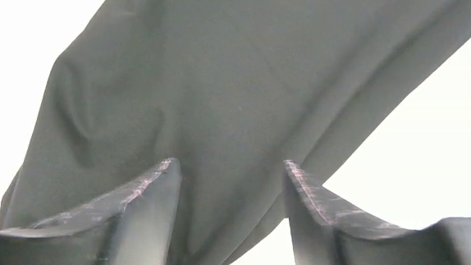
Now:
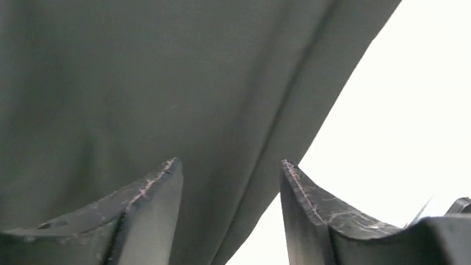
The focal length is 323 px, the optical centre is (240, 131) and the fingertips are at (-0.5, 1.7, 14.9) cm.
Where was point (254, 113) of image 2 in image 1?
[302, 133]
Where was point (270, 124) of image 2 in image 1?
[312, 145]
